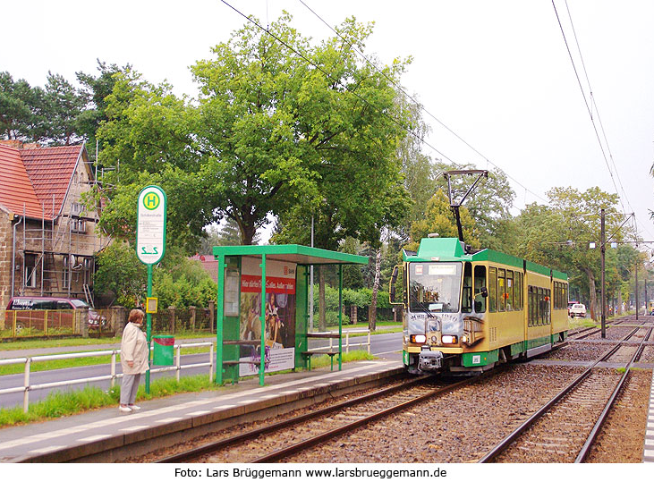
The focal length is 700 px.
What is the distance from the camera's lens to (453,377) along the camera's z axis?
64.5 ft

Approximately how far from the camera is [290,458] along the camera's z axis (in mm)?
9007

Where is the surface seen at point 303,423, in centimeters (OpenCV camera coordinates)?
(-39, 299, 1180)

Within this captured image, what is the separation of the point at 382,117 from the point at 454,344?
13068 mm

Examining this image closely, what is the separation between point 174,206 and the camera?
2741cm

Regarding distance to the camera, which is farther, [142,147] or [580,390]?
[142,147]

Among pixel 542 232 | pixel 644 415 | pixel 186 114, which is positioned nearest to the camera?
pixel 644 415

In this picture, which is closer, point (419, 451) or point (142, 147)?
point (419, 451)

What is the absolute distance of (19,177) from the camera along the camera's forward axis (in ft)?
146

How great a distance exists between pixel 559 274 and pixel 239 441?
23431 millimetres

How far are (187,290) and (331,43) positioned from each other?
821 inches

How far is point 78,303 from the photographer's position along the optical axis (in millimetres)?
37600

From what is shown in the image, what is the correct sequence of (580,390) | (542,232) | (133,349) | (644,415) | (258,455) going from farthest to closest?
(542,232) > (580,390) > (644,415) > (133,349) > (258,455)

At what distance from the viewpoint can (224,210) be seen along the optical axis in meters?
29.1

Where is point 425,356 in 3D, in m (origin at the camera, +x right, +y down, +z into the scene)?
(2.39, 2.70, 17.08)

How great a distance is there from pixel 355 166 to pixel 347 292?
3144 centimetres

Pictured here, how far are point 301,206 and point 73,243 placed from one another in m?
21.3

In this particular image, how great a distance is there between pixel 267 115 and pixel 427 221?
30415 mm

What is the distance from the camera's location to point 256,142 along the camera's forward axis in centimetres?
2642

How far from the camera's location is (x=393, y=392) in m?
16.1

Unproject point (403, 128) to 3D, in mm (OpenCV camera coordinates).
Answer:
(3297, -5004, 30163)

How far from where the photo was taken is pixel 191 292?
43.6 meters

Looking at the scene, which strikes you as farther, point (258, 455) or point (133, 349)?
point (133, 349)
